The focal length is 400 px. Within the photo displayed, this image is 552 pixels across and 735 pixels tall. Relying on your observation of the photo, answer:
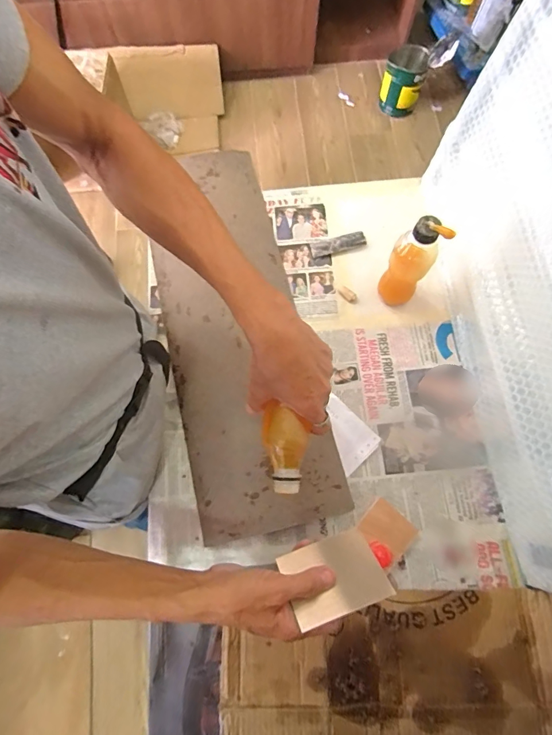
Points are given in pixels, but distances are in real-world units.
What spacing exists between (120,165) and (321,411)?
296 mm

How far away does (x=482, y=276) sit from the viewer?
0.53 meters

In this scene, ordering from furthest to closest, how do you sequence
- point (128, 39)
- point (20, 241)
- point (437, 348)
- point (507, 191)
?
point (128, 39) > point (437, 348) > point (507, 191) > point (20, 241)

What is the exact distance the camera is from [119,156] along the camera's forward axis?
35.3cm

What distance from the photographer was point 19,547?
1.216 feet

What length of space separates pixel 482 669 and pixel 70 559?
1.615 feet

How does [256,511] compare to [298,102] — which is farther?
[298,102]

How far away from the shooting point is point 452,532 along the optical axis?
53.2 centimetres

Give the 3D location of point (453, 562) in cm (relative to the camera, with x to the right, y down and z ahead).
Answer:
(23.2, 25.5, 52.1)

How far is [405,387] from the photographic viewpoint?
1.936ft

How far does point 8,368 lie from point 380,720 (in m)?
0.55

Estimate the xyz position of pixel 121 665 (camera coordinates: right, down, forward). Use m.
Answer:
(-0.484, 0.937, 1.254)

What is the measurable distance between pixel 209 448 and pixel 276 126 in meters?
1.74

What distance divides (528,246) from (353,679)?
54.5 centimetres

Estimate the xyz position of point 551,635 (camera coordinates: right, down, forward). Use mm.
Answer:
(333, 325, 483)

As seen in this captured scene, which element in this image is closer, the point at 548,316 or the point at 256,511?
the point at 548,316

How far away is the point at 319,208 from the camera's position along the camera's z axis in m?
0.68

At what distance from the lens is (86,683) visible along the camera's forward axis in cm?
124.5

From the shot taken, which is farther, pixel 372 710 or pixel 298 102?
pixel 298 102

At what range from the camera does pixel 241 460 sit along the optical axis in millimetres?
542

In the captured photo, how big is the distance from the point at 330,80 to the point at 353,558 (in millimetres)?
2150

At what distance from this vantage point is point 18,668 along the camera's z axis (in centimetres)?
121.7

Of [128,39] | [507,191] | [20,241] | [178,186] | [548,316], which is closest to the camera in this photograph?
[20,241]
